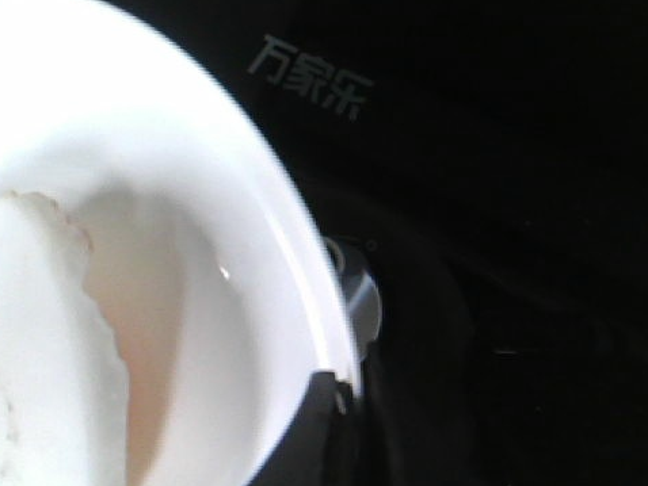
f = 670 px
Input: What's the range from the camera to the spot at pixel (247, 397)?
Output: The camera is 12.9 cm from the spot at pixel (247, 397).
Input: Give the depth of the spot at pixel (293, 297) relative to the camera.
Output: 12.1 cm.
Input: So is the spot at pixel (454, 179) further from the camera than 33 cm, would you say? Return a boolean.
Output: False
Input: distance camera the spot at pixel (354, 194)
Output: About 21.8 cm.
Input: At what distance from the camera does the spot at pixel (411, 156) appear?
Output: I'd say 21.3 cm.
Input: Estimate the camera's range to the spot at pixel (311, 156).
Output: 22.4 cm or so.
